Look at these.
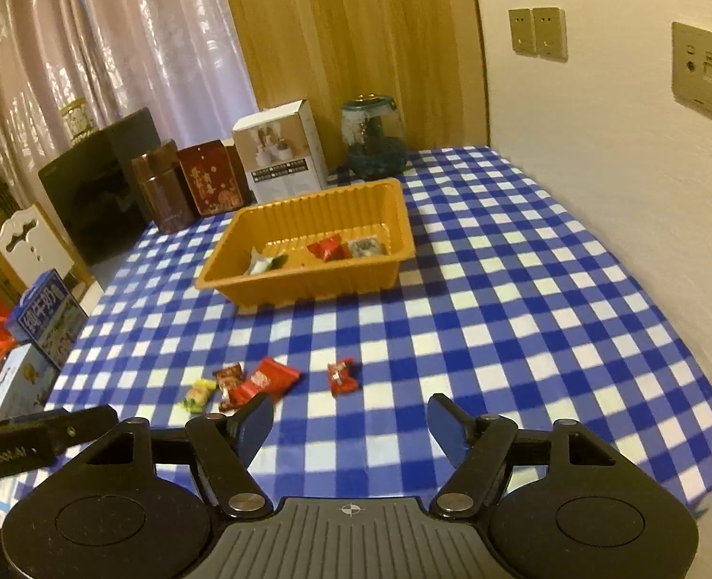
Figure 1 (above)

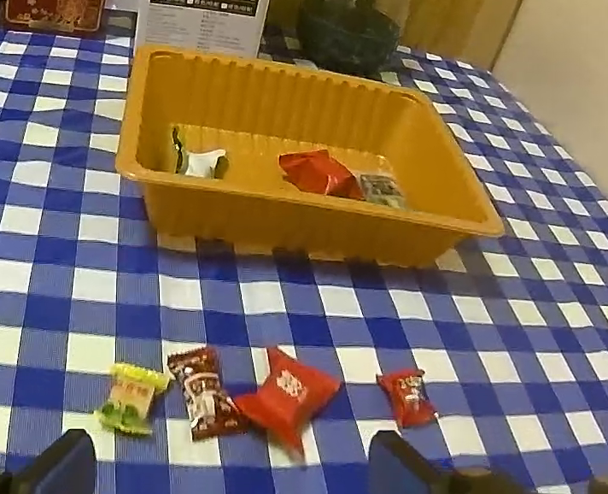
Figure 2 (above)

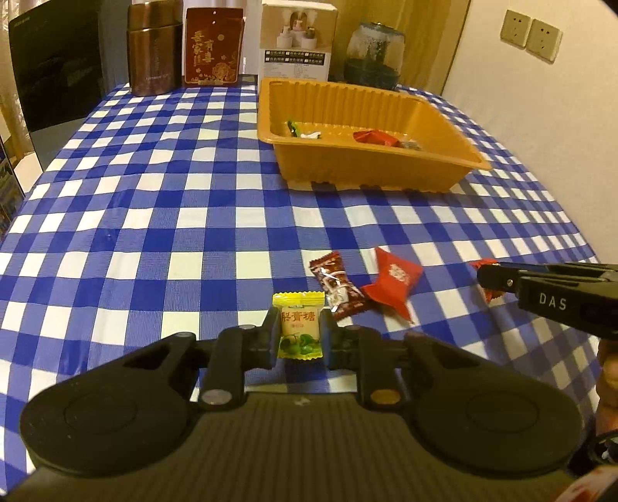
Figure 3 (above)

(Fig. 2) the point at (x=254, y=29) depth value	64.2 cm
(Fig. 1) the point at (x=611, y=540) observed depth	3.6 cm
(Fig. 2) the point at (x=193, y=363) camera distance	34.2 cm
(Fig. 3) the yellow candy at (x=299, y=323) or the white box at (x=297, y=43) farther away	the white box
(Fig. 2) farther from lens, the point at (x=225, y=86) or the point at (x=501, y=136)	the point at (x=501, y=136)
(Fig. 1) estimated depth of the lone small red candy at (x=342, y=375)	33.1 cm
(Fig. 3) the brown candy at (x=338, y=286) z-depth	20.8 cm
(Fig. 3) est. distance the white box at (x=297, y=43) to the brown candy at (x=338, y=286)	44.3 cm
